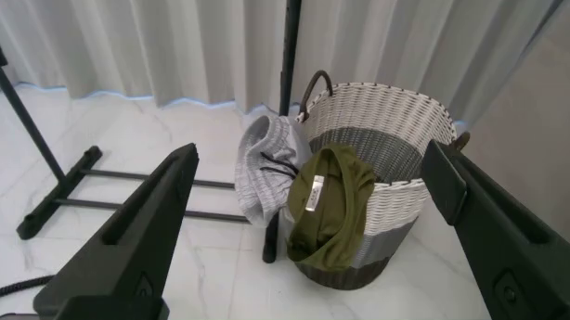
Q: In this picture, how far from the camera is the spot at (132, 109)?
Options: 0.33 meters | 1.40 meters | 0.69 meters
A: 1.40 meters
Q: In this picture, how far from the camera is the spot at (259, 75)?
Options: 0.91 meters | 1.36 meters | 0.60 meters | 2.05 meters
A: 1.36 meters
Q: In this picture, how far from the camera is the spot at (412, 107)?
Options: 1.25 meters | 0.57 meters | 0.84 meters
A: 0.84 meters
Q: In this picture, how far from the camera is the spot at (481, 154)?
Options: 2.67 meters | 0.57 meters | 1.24 meters | 5.76 meters
A: 1.24 meters
